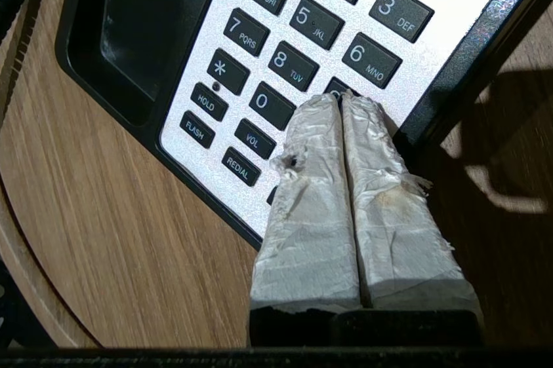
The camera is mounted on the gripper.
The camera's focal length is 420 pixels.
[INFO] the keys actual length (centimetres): 1.4
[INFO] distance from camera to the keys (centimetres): 12.0
